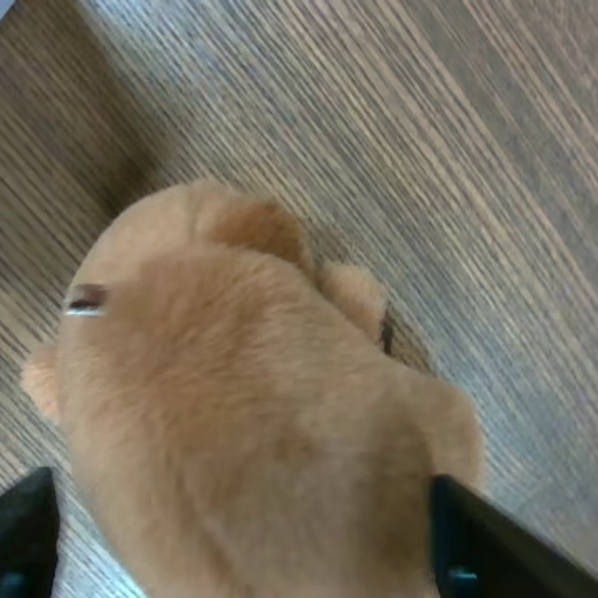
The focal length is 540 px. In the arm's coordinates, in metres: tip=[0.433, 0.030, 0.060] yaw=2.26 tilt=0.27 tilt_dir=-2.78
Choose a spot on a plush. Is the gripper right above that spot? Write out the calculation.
Plush: pixel (263, 439)
Going straight down, the gripper lands at: (251, 494)
Offset right in the image ≈ 0.001 m
Offset up in the image ≈ 0.015 m
Image right, in the arm's axes = (cos(yaw), sin(yaw)) = (cos(2.26), sin(2.26)) = (-0.636, 0.772)
Image up, in the arm's axes = (-sin(yaw), cos(yaw)) = (-0.772, -0.636)
Move = offset right · image right + offset up · image up = 0.001 · (-0.636, 0.772) + 0.015 · (-0.772, -0.636) = (-0.012, -0.009) m
Goal = tip + move = (0.433, 0.030) + (-0.012, -0.009) = (0.421, 0.021) m
Distance to move = √((-0.012)² + (-0.009)²) = 0.015 m
Lined up (within 0.02 m)? 0.015 < 0.02, so yes
